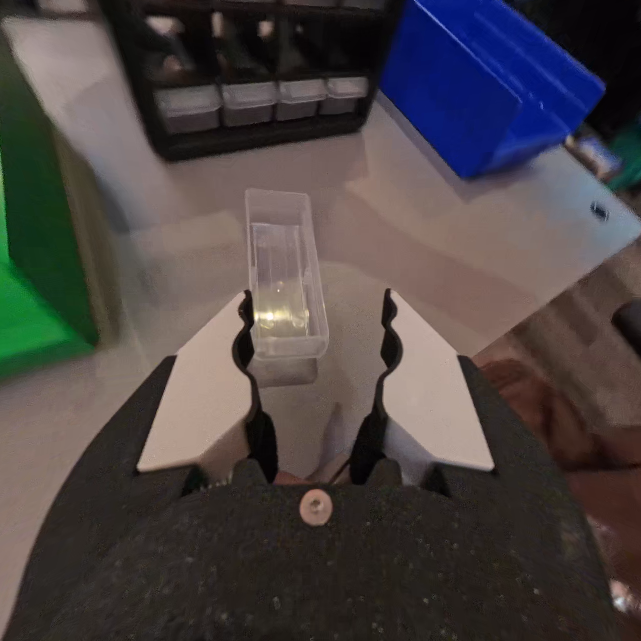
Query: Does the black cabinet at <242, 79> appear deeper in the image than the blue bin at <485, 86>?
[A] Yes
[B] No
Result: [B]
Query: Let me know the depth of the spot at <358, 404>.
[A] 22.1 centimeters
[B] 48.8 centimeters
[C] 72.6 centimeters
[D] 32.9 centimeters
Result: [A]
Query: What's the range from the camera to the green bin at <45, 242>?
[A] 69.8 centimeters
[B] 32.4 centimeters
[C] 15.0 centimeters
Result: [C]
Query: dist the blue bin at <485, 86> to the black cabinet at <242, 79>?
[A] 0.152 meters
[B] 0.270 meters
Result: [B]
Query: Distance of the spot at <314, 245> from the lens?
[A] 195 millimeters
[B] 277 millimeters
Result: [B]
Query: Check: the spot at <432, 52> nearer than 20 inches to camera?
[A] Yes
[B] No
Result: [A]
